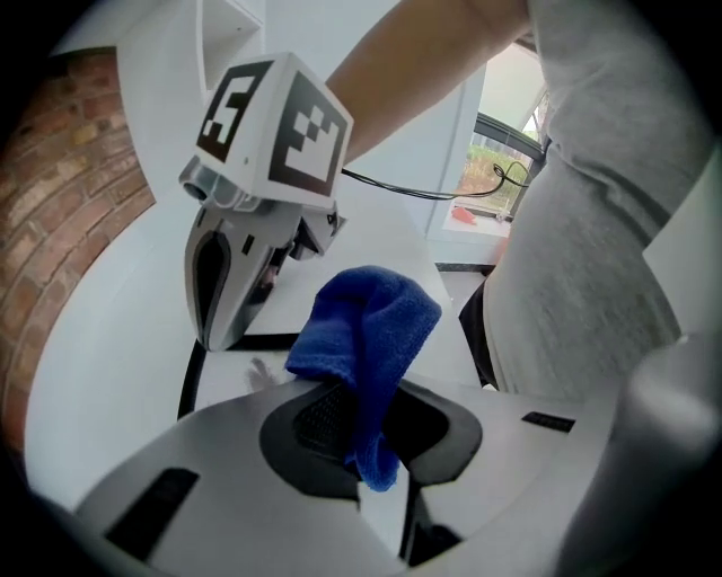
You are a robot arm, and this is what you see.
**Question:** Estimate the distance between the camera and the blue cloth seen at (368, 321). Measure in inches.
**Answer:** 3.6 in

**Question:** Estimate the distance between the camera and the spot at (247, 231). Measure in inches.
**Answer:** 3.4 in

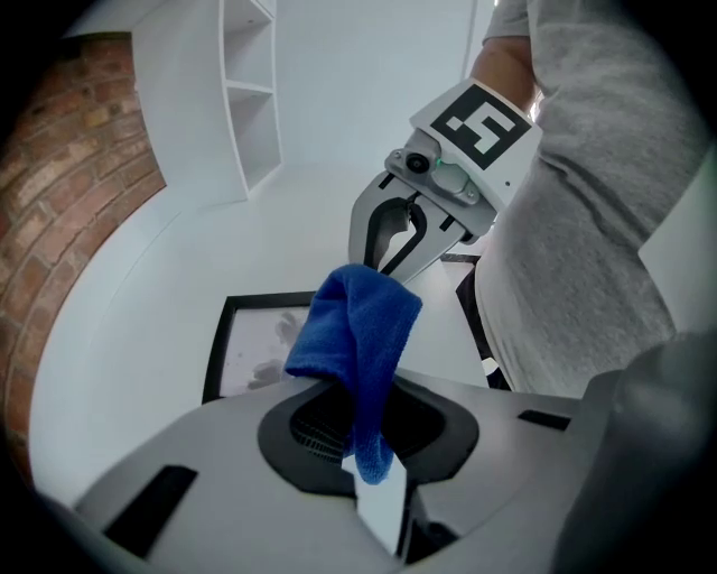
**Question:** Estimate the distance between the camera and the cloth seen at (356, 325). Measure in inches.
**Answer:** 3.7 in

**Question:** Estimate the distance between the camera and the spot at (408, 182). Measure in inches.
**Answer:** 4.9 in

